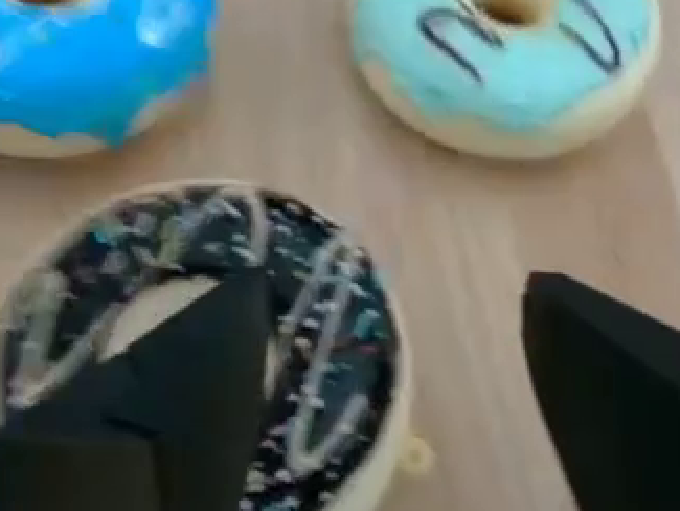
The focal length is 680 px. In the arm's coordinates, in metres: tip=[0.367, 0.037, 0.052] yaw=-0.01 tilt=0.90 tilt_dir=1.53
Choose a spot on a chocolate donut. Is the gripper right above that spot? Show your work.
Chocolate donut: pixel (337, 346)
Spot straight below the gripper: (378, 336)
Gap right in the picture ≈ -0.008 m
Gap up in the picture ≈ -0.002 m
Picture right, in the arm's axes = (cos(yaw), sin(yaw)) = (cos(-0.01), sin(-0.01)) = (1.000, -0.010)
Picture up, in the arm's axes = (-sin(yaw), cos(yaw)) = (0.010, 1.000)
Move = gap right · picture right + gap up · picture up = -0.008 · (1.000, -0.010) + (-0.002) · (0.010, 1.000) = (-0.008, -0.002) m
New position = tip + move = (0.367, 0.037) + (-0.008, -0.002) = (0.359, 0.035) m
Distance to move = √((-0.008)² + (-0.002)²) = 0.008 m
Lined up (within 0.02 m)? 0.008 < 0.02, so yes
